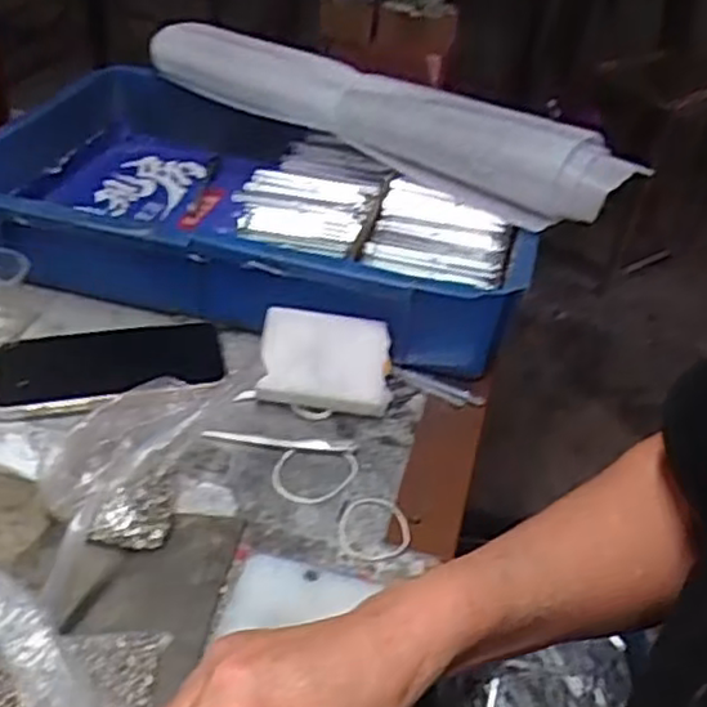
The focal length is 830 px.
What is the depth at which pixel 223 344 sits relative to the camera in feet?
1.847

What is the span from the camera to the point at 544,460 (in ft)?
4.598

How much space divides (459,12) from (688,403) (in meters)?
1.329

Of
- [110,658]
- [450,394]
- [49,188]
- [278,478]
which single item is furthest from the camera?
[49,188]

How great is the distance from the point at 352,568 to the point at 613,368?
124.5cm

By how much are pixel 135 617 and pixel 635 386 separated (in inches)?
51.68

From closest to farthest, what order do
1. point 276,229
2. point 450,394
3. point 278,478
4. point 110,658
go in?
point 110,658
point 278,478
point 450,394
point 276,229

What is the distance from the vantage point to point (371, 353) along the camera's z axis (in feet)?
1.713

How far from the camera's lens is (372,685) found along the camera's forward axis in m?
0.292

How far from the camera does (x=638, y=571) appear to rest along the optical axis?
360 mm

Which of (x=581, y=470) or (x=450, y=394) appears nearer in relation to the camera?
(x=450, y=394)

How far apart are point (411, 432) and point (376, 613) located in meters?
0.205

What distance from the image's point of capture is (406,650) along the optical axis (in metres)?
0.305

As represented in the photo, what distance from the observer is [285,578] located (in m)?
0.412

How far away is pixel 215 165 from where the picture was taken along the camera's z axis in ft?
2.504

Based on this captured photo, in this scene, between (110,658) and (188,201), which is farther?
(188,201)

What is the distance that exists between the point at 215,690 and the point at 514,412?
122.9 cm

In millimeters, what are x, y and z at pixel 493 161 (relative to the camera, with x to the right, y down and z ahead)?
(93, -127, 559)

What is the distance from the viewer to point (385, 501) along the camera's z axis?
0.467 m

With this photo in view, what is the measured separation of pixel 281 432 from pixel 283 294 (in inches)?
3.57

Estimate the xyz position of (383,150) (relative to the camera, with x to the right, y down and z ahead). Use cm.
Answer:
(2.2, -14.9, 61.6)

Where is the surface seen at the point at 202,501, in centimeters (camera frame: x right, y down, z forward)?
(-8.5, 8.3, 45.9)
